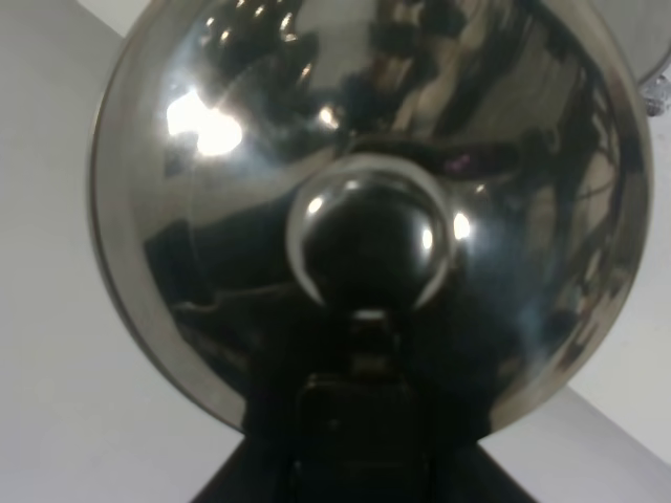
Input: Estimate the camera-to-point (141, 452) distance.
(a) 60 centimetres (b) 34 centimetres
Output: (b)
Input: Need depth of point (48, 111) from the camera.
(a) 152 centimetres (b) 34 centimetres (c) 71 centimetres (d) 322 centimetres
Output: (b)
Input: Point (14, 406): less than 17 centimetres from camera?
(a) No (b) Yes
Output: (a)
